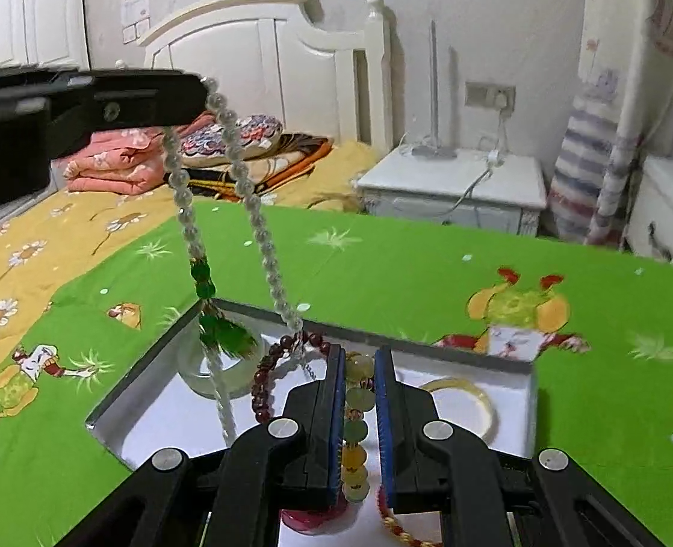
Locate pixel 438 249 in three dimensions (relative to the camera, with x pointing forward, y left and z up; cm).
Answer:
(41.7, -11.7, 2.8)

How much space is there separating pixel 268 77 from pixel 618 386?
4.949 feet

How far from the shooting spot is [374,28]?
1.05 metres

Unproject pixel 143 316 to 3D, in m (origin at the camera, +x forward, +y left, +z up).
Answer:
(0.368, 0.212, -0.047)

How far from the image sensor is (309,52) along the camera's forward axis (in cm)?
120.8

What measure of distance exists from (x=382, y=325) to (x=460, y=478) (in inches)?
10.37

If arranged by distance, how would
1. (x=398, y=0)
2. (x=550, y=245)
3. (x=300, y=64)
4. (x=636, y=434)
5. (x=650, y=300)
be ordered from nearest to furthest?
(x=636, y=434) → (x=650, y=300) → (x=550, y=245) → (x=398, y=0) → (x=300, y=64)

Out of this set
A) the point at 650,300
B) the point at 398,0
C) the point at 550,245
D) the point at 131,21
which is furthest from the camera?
the point at 131,21

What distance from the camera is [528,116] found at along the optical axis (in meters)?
1.05

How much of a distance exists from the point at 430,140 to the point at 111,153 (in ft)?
3.99

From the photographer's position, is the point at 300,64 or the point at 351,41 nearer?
the point at 351,41

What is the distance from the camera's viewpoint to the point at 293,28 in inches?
46.16

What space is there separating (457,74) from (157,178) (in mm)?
1133

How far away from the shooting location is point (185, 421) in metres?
0.26

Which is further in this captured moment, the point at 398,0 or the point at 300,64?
the point at 300,64

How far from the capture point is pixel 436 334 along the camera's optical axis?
0.31m

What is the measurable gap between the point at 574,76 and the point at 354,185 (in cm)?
83.0

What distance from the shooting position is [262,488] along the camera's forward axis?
0.203 feet

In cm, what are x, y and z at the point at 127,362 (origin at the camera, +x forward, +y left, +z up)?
(31.2, 20.2, -8.6)

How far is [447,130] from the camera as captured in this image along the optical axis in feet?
3.97

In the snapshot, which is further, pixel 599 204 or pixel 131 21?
pixel 131 21

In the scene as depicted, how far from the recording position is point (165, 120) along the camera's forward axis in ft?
0.35

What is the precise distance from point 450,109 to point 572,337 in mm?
1103
